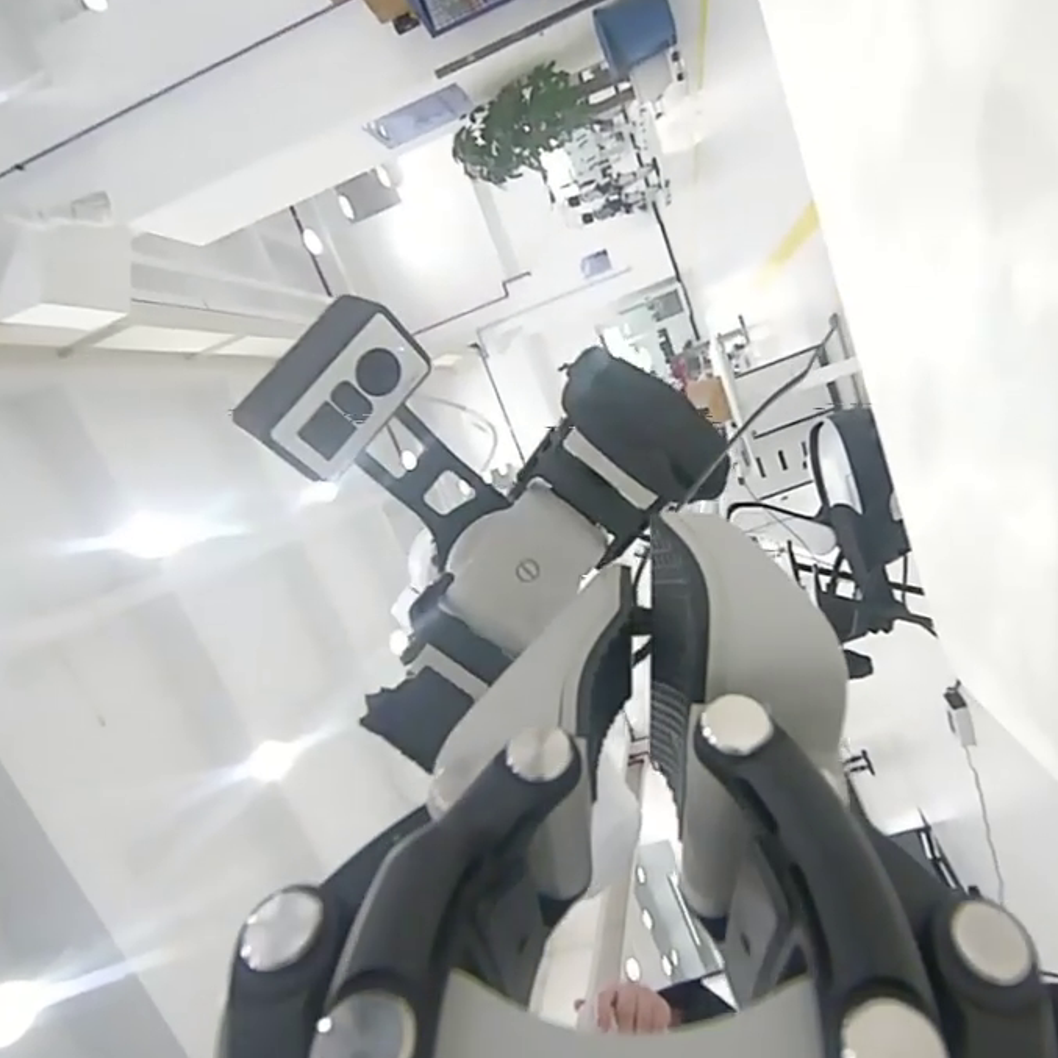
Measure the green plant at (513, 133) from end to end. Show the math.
Actual size ≈ 104.9 cm
Edges: (471, 174), (571, 77)
Size in pixels = √((571 - 471)² + (174 - 77)²) = 139 px
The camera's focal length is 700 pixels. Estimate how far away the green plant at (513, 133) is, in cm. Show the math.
Distance = focal length × actual size / size in pixels = 700 × 104.9 / 139 = 528.3 cm
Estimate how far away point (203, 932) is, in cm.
440.4
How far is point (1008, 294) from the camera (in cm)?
27.9
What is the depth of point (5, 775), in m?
3.796
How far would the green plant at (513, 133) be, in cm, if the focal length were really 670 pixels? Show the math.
Distance = focal length × actual size / size in pixels = 670 × 104.9 / 139 = 505.6 cm
